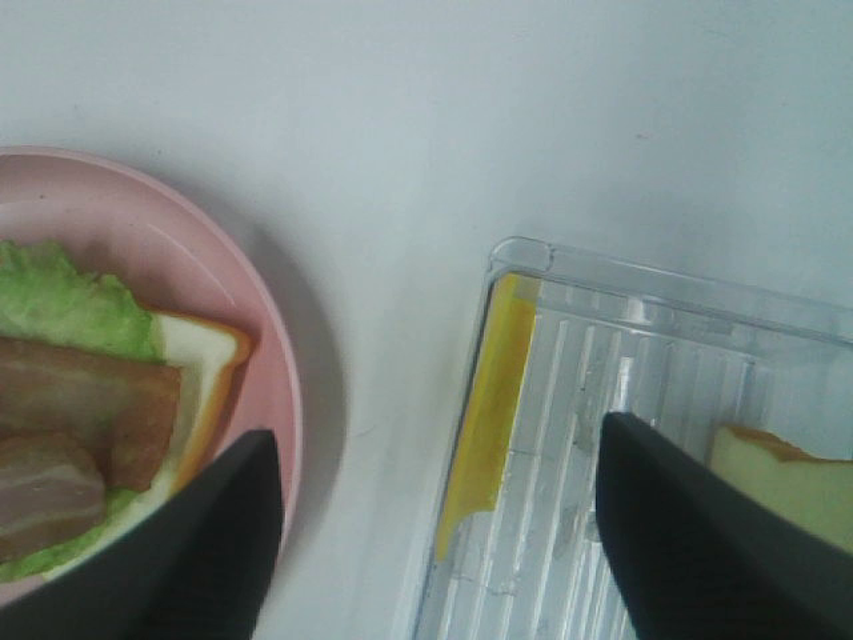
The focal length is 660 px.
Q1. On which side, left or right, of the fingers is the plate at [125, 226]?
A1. left

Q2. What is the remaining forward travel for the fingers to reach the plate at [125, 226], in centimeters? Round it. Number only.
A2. 15

